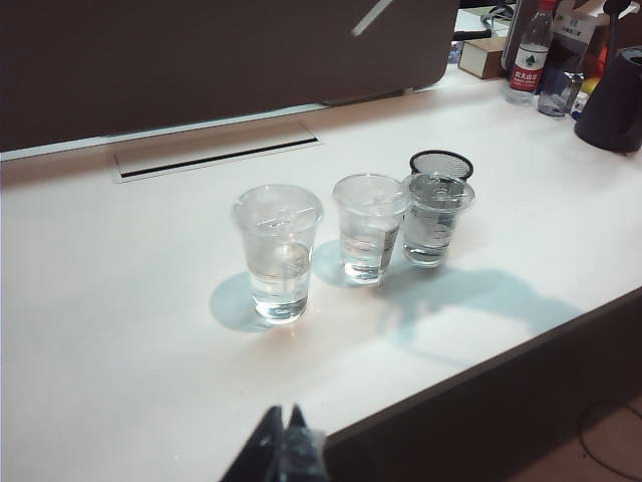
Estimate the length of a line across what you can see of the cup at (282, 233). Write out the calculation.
Real size ≈ 15.7 cm
Opposite edges: (270, 184), (301, 312)
Size in pixels = √((301 - 270)² + (312 - 184)²) = 132 px
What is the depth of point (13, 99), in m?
0.76
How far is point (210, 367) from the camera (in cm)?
49.5
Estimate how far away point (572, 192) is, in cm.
81.2
